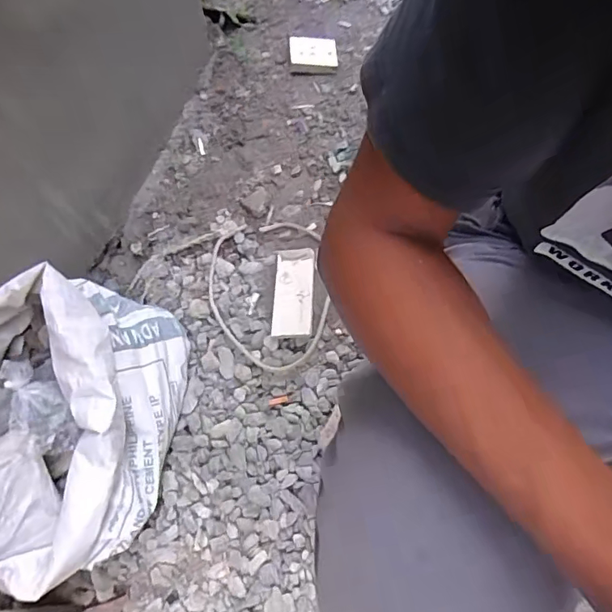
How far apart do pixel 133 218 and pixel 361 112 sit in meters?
0.468

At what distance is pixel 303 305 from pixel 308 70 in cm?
54.0

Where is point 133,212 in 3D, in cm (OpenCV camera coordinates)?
(-32.0, -17.3, 85.6)

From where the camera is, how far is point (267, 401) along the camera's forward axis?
0.691m

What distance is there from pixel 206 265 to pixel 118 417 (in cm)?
31.1

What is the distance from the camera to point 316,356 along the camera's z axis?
0.697 meters

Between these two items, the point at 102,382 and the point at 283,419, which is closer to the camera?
the point at 102,382

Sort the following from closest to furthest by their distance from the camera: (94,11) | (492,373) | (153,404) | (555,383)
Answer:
(492,373) < (555,383) < (153,404) < (94,11)

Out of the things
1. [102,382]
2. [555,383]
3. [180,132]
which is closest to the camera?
[555,383]

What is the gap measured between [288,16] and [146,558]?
109.4 centimetres

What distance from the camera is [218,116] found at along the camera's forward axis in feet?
3.102

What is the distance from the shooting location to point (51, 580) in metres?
0.538

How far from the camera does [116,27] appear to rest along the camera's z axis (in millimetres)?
843

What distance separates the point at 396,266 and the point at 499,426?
94 millimetres

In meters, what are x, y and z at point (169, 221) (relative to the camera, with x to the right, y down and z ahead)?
(-0.247, -0.153, 0.839)

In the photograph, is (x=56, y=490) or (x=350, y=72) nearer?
(x=56, y=490)

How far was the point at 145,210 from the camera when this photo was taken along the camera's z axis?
2.815 ft

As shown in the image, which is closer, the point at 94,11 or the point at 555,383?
the point at 555,383

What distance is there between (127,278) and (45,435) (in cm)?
33.6

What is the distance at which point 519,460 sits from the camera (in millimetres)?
192

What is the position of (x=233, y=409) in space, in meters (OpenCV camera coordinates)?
(-0.108, 0.152, 0.696)

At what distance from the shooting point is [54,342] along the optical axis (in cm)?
55.5

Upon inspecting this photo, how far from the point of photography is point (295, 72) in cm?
96.2
